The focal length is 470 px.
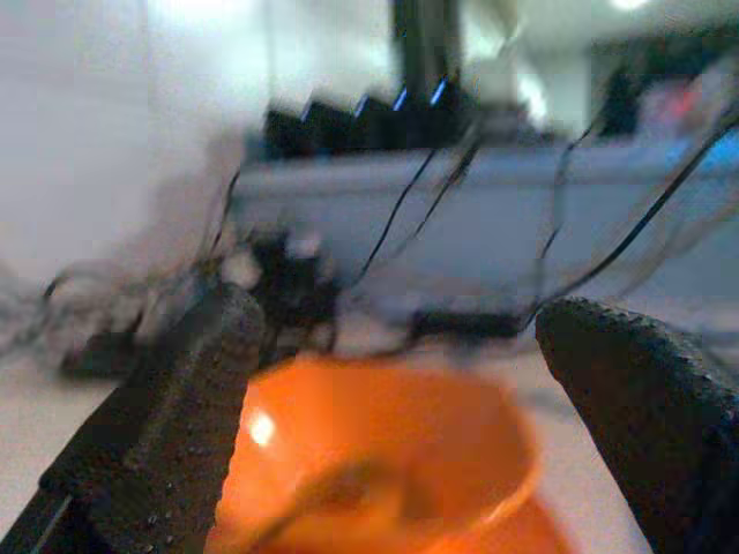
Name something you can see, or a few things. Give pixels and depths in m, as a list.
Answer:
- bowl [381,463]: 0.312 m

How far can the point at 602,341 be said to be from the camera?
82 mm

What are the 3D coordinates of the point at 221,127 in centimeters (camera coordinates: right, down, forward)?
(-24.7, -24.5, 78.0)

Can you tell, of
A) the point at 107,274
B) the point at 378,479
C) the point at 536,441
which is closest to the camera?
the point at 536,441

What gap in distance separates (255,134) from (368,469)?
0.694 metres

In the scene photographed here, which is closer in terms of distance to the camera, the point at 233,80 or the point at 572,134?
the point at 572,134

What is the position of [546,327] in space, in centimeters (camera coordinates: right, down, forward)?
(3.9, 1.2, 10.2)

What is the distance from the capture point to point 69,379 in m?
0.503

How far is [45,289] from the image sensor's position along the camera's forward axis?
1.798 feet

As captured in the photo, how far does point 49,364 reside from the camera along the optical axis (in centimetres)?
54.9

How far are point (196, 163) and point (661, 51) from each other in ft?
2.120

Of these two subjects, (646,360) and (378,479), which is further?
(378,479)

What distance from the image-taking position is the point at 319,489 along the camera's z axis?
0.953ft

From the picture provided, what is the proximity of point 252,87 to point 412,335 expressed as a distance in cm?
54.8

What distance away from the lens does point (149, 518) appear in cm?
6.0

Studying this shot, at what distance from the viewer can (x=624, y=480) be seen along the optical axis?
0.248ft

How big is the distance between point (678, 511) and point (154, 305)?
676mm

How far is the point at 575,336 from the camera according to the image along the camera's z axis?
0.090 metres
